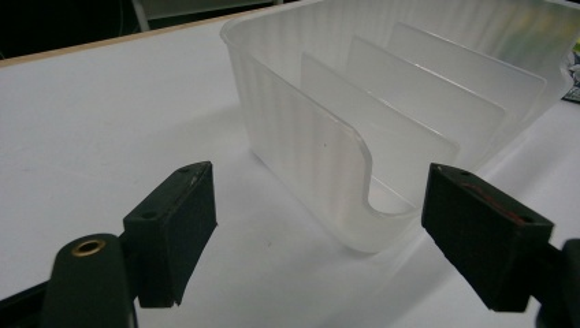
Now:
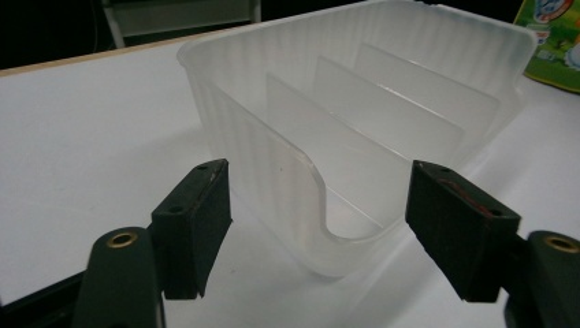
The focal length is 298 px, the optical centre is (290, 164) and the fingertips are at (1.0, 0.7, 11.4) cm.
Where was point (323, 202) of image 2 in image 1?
[368, 177]
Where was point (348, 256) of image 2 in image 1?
[386, 231]
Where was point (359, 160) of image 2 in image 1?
[395, 139]
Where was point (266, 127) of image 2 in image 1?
[312, 102]
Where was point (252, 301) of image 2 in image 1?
[288, 272]
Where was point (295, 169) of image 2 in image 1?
[340, 144]
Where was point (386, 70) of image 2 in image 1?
[421, 50]
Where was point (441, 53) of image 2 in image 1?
[479, 32]
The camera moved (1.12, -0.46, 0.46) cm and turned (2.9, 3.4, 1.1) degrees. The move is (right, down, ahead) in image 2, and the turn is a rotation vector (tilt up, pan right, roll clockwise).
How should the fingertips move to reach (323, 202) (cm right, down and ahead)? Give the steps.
Match in image 1: (368, 177)
Lens distortion: small
With the camera's turn undone = (368, 177) rotated by (-2.9, -3.4, -1.1) degrees = (350, 191)
Parallax in x = 350 - 323 = 27 px
Pixels from centre = 350 - 290 = 60 px
Depth = (focal length * move right - pixels from centre * move ahead) / parallax = (298 * 1.12 - 60 * 0.46) / 27 = (333.76 - 27.6) / 27 = 306.16 / 27 = 11.3 cm
Right of the camera = (x - centre x) * depth / focal length = (323 - 290) * 11.3 / 298 = 1.3 cm
Down from the camera = (y - centre y) * depth / focal length = (202 - 164) * 11.3 / 298 = 1.4 cm
From the fingertips = (right, down, depth) - fingertips = (1.3, 1.4, 11.3) - (1.0, 0.7, 11.4) = (0.3, 0.7, -0.1) cm
Would closing now pinch that exact spot? yes
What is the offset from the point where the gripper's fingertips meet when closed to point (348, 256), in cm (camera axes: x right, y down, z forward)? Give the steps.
Match in image 1: (386, 231)
Lens distortion: small
With the camera's turn undone = (386, 231) rotated by (-2.9, -3.4, -1.1) degrees = (369, 244)
Parallax in x = 369 - 348 = 21 px
Pixels from centre = 369 - 290 = 79 px
Depth = (focal length * move right - pixels from centre * move ahead) / parallax = (298 * 1.12 - 79 * 0.46) / 21 = (333.76 - 36.34) / 21 = 297.42 / 21 = 14.2 cm
Right of the camera = (x - centre x) * depth / focal length = (348 - 290) * 14.2 / 298 = 2.8 cm
Down from the camera = (y - centre y) * depth / focal length = (256 - 164) * 14.2 / 298 = 4.4 cm
From the fingertips = (right, down, depth) - fingertips = (2.8, 4.4, 14.2) - (1.0, 0.7, 11.4) = (1.8, 3.7, 2.8) cm
Would closing now pinch that exact spot? no
